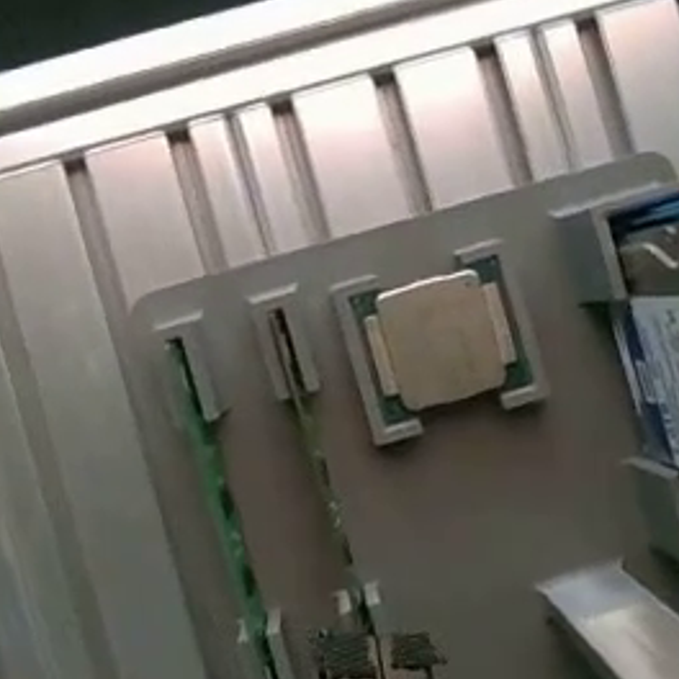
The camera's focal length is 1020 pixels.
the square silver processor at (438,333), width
roughly 5 centimetres
